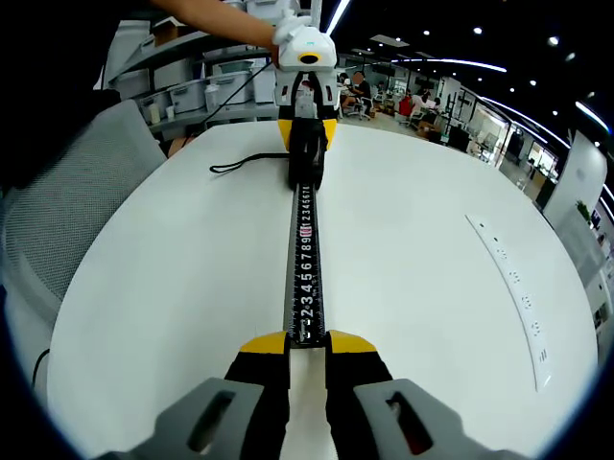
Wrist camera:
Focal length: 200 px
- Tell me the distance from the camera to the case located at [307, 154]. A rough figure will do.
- Somewhere near 23 centimeters.
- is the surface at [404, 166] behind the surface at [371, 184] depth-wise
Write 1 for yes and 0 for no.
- 1
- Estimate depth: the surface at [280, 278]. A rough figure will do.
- Close to 17 centimeters.
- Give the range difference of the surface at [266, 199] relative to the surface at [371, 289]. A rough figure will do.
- Roughly 8 centimeters farther from the camera.
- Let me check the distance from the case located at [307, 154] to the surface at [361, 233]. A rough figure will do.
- About 11 centimeters apart.
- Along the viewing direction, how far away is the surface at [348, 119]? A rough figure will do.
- It's about 375 centimeters away.
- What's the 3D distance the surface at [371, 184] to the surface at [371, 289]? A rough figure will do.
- About 18 centimeters, straight-line.
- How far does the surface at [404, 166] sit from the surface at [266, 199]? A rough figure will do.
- About 29 centimeters, straight-line.
